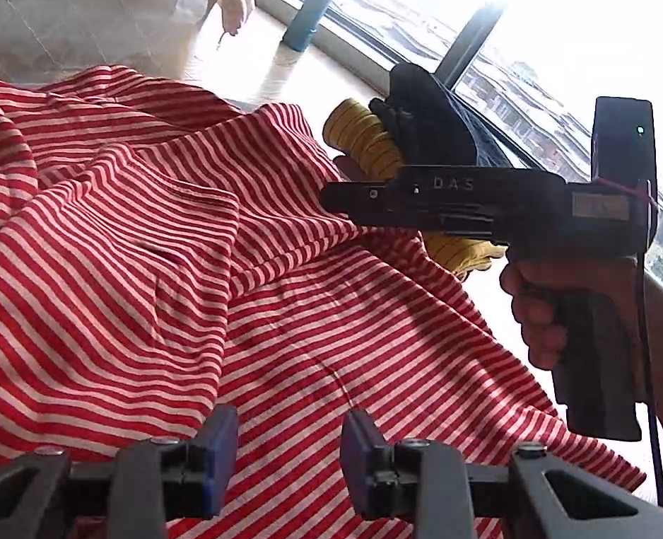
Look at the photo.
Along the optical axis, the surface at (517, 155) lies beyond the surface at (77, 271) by 106.3 cm.
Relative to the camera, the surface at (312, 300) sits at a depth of 34.8 cm.
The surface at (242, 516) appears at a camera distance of 21.6 cm.
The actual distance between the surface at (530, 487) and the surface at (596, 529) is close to 1.7 cm.
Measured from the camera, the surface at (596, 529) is 6.4 cm away.
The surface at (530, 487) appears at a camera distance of 8.0 cm.
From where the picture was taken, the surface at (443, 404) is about 34.5 cm away.
